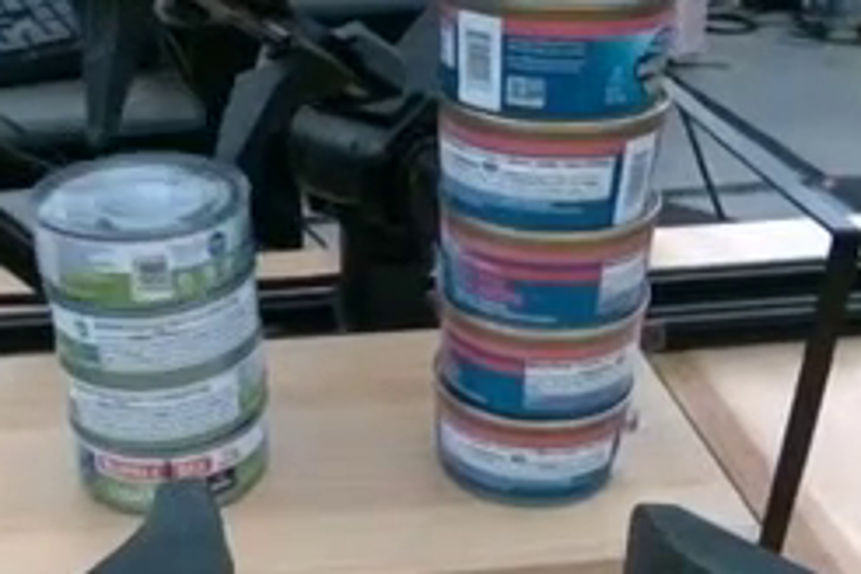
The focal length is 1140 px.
Does the green-labelled tin at pixel 145,215 measure less than 2 in from side to side? (Y/N)

N

How far off is the green-labelled tin at pixel 145,215 from whoever took this picture?

16.1 in

